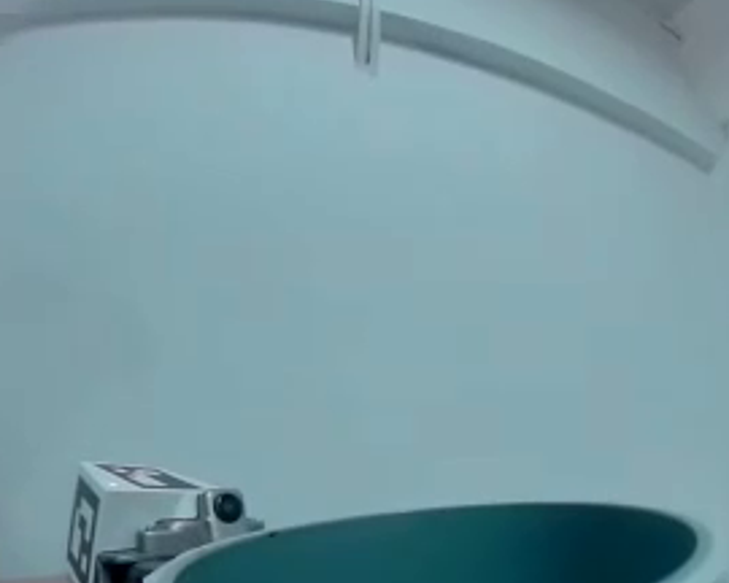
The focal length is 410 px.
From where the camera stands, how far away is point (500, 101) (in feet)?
3.106

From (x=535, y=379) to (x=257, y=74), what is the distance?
781 millimetres

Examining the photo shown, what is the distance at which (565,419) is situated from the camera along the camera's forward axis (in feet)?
2.076

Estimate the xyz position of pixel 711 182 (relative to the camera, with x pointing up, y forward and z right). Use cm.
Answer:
(45.2, 110.5, 112.4)

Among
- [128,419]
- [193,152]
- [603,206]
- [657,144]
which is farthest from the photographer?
[657,144]

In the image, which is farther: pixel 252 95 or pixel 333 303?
pixel 252 95

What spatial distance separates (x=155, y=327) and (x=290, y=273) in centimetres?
21.1

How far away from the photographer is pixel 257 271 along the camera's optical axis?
0.643m

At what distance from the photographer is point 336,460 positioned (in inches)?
21.51

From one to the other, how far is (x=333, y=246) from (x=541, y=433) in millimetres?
467

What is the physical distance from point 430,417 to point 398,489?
0.405 ft

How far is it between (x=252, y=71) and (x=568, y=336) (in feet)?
2.610

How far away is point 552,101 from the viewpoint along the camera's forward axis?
1007 mm

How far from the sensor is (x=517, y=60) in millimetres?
974

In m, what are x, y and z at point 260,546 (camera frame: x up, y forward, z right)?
(-0.062, 0.091, -0.029)

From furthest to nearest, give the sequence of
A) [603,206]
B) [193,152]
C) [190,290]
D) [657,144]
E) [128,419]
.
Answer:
[657,144] → [603,206] → [193,152] → [190,290] → [128,419]

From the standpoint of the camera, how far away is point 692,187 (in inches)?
41.27

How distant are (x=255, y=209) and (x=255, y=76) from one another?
31.0 cm

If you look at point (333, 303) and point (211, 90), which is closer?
point (333, 303)

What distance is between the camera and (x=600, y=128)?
3.347 feet

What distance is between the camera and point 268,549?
0.092 metres

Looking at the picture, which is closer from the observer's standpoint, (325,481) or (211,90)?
(325,481)

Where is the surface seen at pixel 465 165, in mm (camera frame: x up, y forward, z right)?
(259, 825, 195)
